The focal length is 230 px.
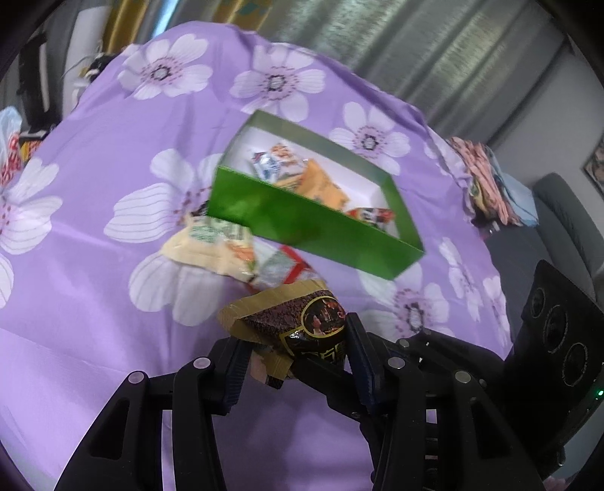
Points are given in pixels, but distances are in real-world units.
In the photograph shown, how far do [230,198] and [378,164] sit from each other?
1.628 ft

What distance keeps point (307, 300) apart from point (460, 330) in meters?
0.388

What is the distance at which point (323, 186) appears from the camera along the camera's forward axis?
0.259m

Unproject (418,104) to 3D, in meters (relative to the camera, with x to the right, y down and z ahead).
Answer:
(0.590, -0.769, 0.863)

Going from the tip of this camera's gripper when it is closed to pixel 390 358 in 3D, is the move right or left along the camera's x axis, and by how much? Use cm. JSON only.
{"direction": "right", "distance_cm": 3.4}

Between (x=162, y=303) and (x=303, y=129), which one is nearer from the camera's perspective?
(x=162, y=303)

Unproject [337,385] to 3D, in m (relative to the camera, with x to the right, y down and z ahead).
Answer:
(0.016, 0.054, 0.087)

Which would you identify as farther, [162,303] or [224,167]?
[224,167]

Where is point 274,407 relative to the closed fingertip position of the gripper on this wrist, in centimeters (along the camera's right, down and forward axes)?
(-2.0, 8.1, 2.3)

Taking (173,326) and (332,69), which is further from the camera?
(332,69)

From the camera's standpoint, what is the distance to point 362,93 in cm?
48.1

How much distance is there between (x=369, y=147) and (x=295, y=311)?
1.946 feet

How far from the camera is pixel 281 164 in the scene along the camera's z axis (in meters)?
0.286

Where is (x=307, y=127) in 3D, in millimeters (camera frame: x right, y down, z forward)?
(19, -327, 518)

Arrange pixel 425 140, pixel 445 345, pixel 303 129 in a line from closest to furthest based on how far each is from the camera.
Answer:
1. pixel 445 345
2. pixel 303 129
3. pixel 425 140

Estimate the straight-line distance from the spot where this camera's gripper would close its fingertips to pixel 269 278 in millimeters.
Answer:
89

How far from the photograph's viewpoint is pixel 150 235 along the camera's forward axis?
188 millimetres

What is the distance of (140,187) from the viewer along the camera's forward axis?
0.206 metres

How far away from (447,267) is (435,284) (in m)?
0.104

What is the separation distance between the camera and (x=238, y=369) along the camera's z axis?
8.0 cm

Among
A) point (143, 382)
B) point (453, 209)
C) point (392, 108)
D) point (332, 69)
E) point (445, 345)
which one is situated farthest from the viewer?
point (453, 209)

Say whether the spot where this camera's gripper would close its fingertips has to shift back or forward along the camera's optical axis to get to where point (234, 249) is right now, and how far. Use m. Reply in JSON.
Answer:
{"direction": "forward", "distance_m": 0.066}

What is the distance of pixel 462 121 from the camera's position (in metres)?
0.902

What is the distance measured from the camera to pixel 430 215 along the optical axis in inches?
22.48

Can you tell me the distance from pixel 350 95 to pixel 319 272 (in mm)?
500

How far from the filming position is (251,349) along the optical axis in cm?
9.8

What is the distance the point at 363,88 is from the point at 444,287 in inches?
20.06
